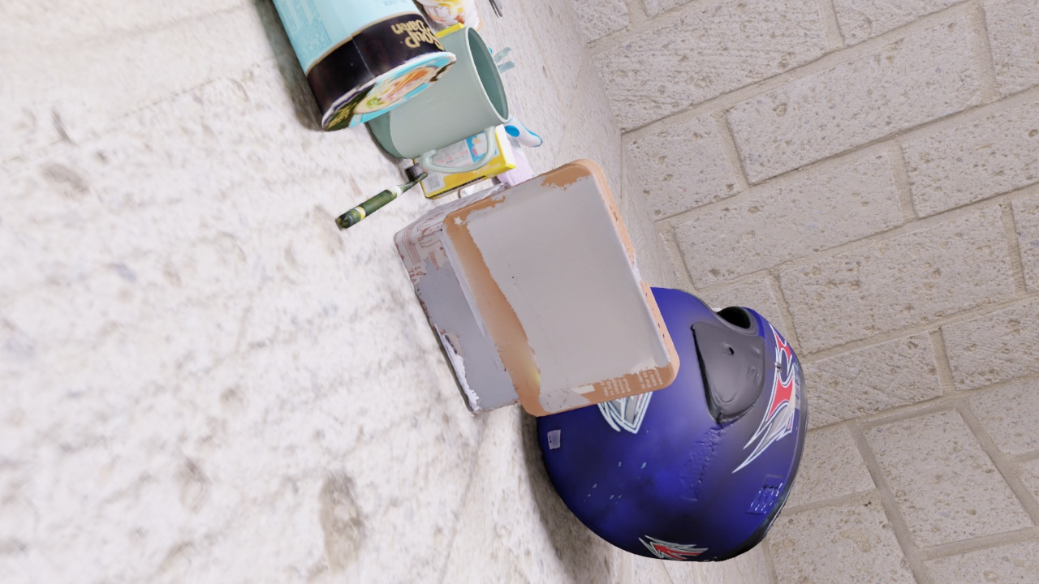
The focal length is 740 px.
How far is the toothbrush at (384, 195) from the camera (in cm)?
60.3
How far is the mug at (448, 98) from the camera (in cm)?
63.8
